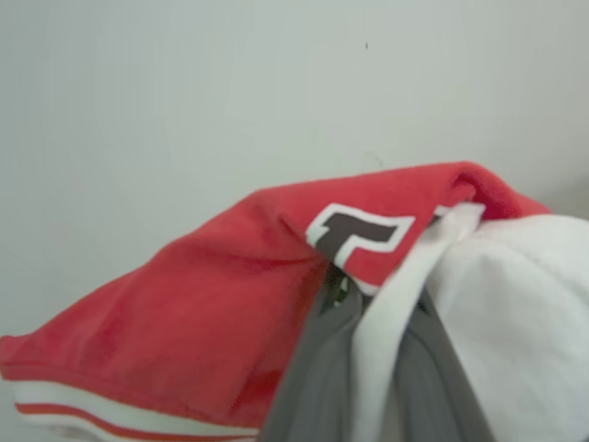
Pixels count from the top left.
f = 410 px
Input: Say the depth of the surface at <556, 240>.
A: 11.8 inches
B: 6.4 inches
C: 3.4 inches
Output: C
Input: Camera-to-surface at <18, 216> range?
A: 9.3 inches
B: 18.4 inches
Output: B
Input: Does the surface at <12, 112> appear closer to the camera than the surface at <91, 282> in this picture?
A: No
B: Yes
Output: B
